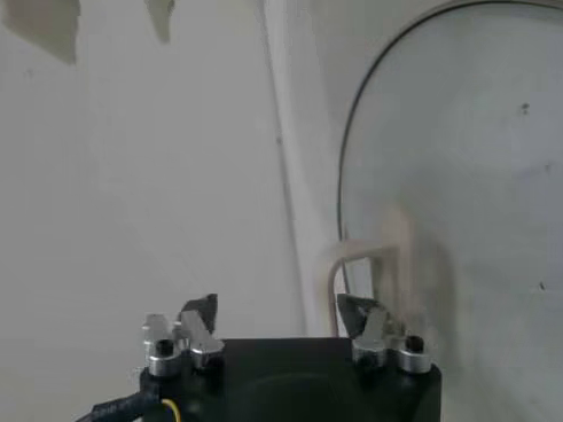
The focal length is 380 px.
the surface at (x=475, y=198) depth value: 177mm.
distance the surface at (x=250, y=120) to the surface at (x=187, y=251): 207mm.
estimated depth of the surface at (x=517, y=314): 164mm.
